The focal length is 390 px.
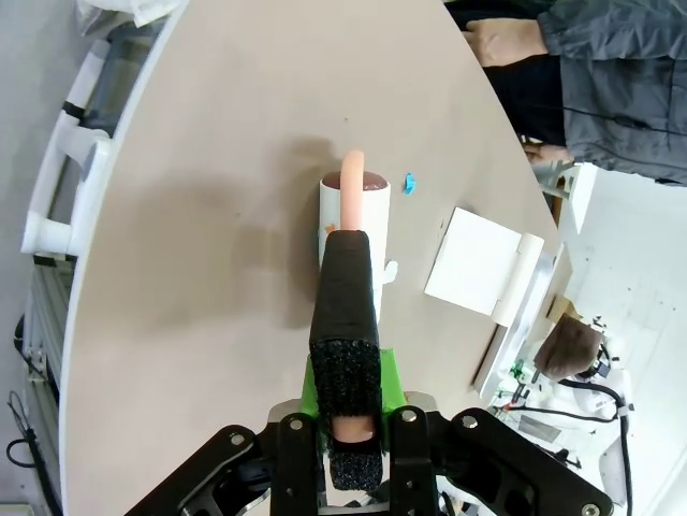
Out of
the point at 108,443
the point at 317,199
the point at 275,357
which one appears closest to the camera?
the point at 108,443

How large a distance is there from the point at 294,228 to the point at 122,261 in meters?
0.111

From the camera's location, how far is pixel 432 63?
283mm

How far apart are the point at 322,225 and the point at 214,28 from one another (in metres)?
0.135

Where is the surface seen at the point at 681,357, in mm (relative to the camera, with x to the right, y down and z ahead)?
(3177, 762, 2713)

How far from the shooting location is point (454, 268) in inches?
16.58

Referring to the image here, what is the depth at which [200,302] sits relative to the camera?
20.8 cm

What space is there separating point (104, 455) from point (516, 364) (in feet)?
8.724

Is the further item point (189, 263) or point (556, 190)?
point (556, 190)

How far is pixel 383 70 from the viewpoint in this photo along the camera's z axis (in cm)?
24.5

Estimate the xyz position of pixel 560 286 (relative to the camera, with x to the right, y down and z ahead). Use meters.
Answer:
(1.510, 0.060, 2.518)

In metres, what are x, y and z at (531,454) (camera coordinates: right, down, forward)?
(0.047, 0.046, 0.086)

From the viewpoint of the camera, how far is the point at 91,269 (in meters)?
0.151

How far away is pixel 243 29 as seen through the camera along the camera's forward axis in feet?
0.527

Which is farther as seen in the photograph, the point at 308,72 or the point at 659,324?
the point at 659,324

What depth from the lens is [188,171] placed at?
0.173 meters

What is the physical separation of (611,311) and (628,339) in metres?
0.340

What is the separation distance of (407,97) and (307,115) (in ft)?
0.341

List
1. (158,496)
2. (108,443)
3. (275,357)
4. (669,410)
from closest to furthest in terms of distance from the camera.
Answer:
(158,496)
(108,443)
(275,357)
(669,410)

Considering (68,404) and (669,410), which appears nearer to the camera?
(68,404)

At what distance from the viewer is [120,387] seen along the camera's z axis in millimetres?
183

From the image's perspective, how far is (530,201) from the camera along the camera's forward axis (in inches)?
25.78

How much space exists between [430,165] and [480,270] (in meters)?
0.144
